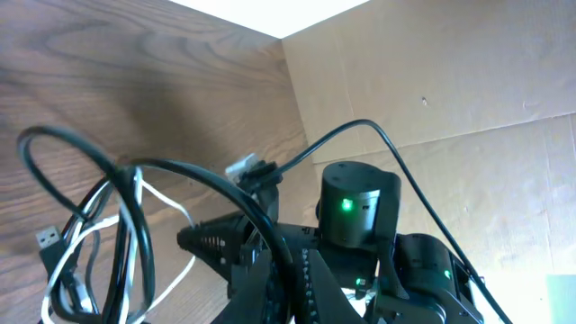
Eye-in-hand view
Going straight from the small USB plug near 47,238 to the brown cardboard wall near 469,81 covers 865 millimetres.
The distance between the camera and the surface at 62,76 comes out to 329 millimetres.
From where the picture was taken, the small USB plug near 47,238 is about 286 millimetres away.
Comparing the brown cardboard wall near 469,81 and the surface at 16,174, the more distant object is the brown cardboard wall near 469,81.
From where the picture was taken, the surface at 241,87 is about 663 millimetres away.
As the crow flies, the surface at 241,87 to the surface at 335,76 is 327 millimetres.
